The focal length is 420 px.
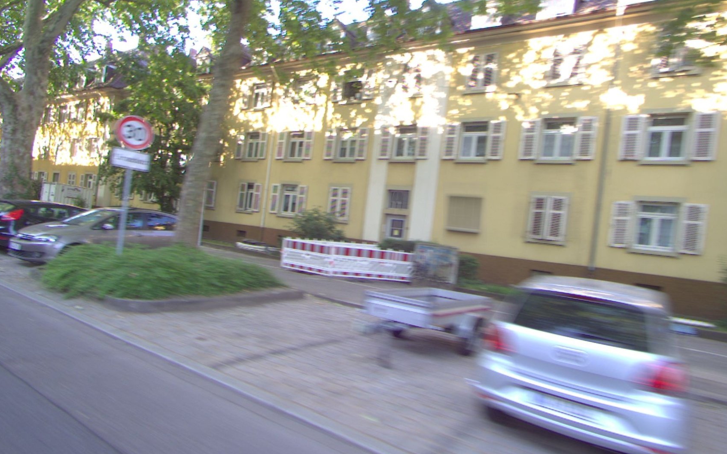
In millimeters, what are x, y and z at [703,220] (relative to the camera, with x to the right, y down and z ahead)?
(10896, -208, 13072)

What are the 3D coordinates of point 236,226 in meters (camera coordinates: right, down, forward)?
(-7.52, -0.02, 25.76)

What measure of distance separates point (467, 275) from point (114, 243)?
11.3 metres

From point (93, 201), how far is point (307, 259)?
90.4ft

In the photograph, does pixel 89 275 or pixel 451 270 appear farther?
pixel 451 270

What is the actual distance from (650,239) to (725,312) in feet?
9.92

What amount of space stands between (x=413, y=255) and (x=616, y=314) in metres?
10.9

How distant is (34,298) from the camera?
23.6ft

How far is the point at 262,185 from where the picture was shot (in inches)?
976

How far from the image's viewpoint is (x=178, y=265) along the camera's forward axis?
7.81m

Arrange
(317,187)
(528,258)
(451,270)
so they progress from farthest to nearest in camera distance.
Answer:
(317,187) → (528,258) → (451,270)

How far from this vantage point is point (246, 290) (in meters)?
8.87

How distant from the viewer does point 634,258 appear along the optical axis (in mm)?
14070

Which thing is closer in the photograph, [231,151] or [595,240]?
[595,240]

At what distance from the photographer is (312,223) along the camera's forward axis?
18.2 meters

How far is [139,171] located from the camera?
824 cm

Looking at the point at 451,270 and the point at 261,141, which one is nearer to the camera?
the point at 451,270

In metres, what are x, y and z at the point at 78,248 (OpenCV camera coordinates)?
(-5.45, 0.40, 8.41)

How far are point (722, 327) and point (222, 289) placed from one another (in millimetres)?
12953

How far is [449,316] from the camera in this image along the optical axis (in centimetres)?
597

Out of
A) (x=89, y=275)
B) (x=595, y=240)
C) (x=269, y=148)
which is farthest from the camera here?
(x=269, y=148)

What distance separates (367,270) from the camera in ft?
52.1

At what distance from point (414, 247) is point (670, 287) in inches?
335
